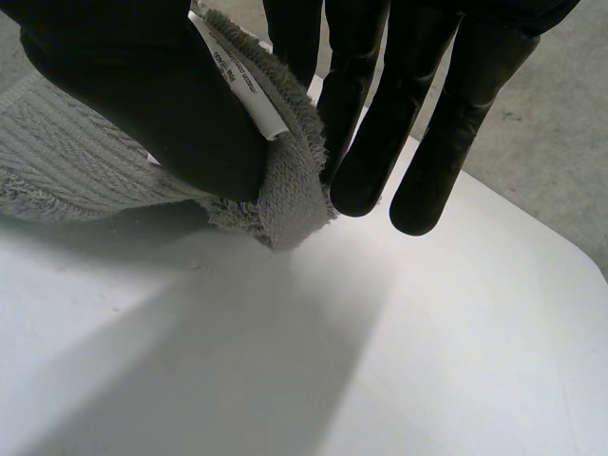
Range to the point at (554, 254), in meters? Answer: 0.490
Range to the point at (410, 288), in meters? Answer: 0.251
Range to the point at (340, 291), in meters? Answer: 0.216
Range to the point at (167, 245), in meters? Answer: 0.179
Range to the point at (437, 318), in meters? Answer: 0.239
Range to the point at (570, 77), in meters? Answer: 0.528
